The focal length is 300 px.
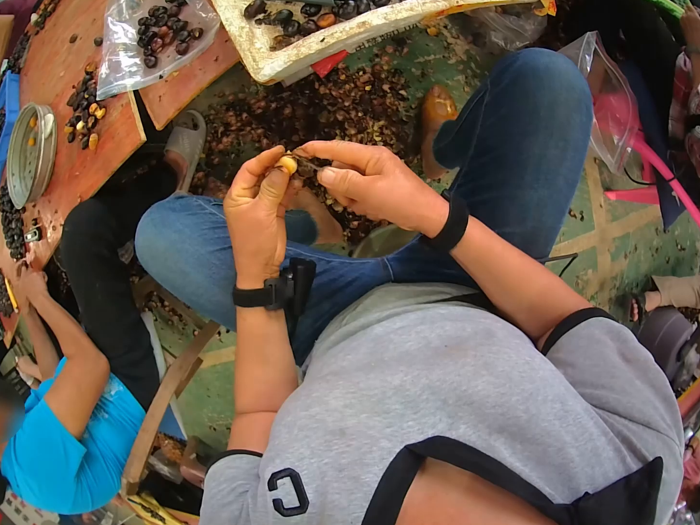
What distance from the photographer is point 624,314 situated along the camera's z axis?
640mm

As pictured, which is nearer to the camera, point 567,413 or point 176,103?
point 567,413

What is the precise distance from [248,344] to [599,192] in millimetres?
1008

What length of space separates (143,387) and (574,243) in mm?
1228

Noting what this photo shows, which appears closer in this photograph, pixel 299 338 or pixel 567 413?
pixel 567 413

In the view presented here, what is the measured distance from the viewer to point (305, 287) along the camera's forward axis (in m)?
0.366

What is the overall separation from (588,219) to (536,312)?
0.710 meters

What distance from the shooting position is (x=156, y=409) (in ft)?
1.652

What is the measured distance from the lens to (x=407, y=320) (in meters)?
0.297

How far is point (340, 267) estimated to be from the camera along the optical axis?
1.393 ft

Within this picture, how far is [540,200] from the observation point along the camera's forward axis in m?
0.272

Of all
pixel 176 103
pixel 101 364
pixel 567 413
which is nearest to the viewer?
pixel 567 413

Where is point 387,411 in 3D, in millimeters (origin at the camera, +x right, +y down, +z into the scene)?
(27, 108, 195)

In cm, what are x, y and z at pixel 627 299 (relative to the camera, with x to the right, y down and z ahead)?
(89.4, 10.7, 63.3)

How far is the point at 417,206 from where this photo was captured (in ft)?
0.838

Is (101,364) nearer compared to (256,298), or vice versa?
(256,298)

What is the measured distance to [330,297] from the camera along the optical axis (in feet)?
1.346

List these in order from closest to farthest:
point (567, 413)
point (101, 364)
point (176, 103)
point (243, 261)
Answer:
point (567, 413)
point (243, 261)
point (176, 103)
point (101, 364)

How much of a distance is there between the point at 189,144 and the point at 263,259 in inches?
23.60

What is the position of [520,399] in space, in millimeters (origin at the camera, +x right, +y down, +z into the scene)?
(113, 90, 158)

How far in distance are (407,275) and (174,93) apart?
450mm

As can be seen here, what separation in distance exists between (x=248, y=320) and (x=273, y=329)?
1.26 inches

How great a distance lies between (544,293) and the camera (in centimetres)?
26.3
